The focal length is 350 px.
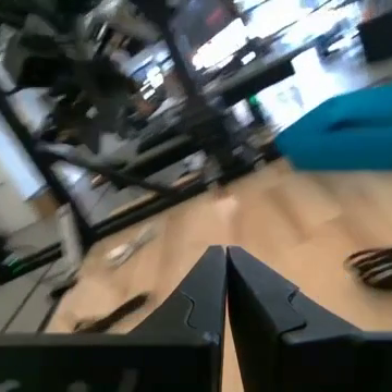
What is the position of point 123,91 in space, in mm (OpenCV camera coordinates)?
(-81, -118, 396)

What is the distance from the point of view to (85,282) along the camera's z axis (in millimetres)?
624

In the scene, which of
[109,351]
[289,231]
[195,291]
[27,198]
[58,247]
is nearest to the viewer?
[109,351]

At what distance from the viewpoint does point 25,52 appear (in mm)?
366

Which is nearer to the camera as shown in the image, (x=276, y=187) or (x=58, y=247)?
(x=276, y=187)

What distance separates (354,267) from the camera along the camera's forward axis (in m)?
0.328

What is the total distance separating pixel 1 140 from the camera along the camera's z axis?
13.659 ft

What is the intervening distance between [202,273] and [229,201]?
56.2 cm

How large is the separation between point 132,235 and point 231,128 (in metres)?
0.300

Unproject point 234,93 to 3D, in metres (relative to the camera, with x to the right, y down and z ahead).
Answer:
(0.118, -0.316, 1.086)

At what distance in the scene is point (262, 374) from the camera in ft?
0.226

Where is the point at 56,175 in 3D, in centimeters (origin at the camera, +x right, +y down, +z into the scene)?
(-29.6, -4.3, 75.1)

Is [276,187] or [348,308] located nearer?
[348,308]

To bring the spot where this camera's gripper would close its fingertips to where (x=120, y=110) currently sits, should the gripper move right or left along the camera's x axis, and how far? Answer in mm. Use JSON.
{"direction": "left", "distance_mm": 93}

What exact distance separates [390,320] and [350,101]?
50.0 cm

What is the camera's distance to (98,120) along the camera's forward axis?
1.281 feet

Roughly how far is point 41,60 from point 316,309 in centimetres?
40.6

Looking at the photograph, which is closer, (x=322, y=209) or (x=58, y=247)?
(x=322, y=209)

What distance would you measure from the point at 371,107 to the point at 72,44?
1.699 ft

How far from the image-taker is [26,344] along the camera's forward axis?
3.5 cm

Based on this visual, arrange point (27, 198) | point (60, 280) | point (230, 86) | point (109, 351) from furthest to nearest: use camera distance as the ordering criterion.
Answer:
point (27, 198), point (230, 86), point (60, 280), point (109, 351)

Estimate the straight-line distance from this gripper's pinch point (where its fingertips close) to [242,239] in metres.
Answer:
0.400

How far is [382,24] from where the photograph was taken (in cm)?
393.8

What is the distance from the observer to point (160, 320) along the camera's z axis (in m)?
0.062

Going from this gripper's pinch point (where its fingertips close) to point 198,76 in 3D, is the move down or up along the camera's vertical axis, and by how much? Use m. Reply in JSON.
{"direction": "up", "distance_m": 0.252}

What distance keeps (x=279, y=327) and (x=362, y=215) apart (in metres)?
0.406

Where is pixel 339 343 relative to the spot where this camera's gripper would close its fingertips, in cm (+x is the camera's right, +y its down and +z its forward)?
(0.7, -0.2, -6.7)
